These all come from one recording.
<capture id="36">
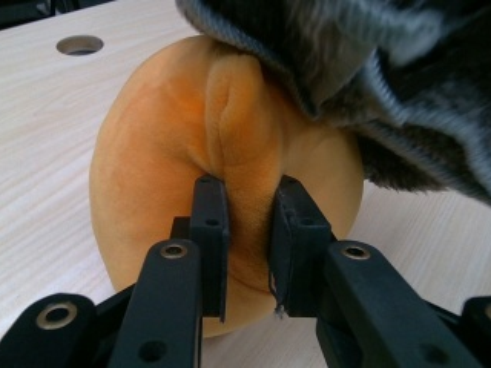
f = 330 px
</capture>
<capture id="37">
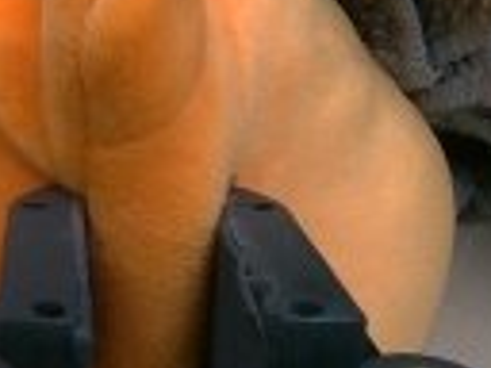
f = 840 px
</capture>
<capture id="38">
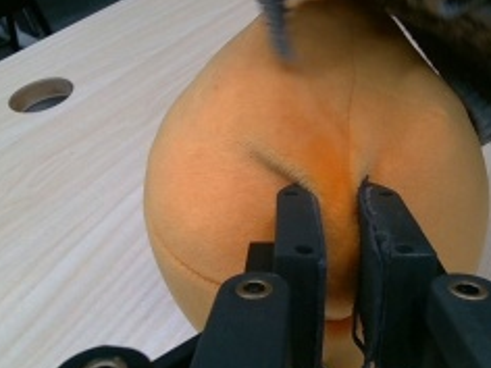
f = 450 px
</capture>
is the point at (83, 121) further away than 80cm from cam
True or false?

false

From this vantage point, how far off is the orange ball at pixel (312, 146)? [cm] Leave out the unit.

10.8

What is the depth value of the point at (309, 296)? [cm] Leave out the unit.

7.8

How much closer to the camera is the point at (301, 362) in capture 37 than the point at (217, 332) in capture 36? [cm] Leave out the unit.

4.4

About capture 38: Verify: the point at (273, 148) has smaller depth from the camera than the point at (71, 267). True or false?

true

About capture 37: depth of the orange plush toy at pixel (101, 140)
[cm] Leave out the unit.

9.3

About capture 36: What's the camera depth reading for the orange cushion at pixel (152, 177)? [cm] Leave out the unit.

10.6

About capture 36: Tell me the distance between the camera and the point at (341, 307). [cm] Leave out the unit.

6.7

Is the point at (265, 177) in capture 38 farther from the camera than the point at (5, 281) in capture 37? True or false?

true

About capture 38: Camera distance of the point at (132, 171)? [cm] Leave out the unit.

30.1

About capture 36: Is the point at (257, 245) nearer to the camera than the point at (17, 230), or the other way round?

point at (257, 245)

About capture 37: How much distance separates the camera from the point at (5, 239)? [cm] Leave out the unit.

8.7

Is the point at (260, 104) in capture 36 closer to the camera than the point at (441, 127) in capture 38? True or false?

true

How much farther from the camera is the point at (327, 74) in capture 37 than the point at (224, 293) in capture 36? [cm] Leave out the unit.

3.7

